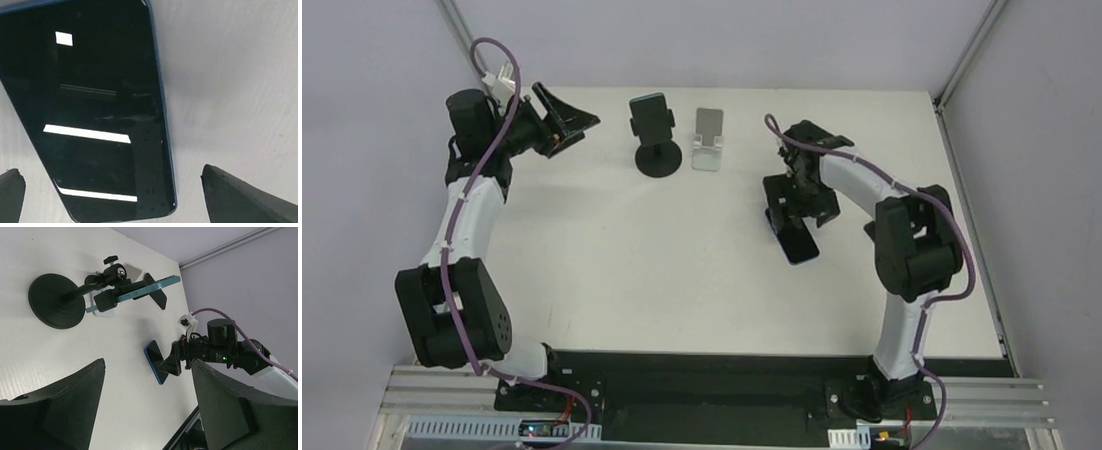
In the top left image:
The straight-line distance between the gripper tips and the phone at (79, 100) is 3.8 cm.
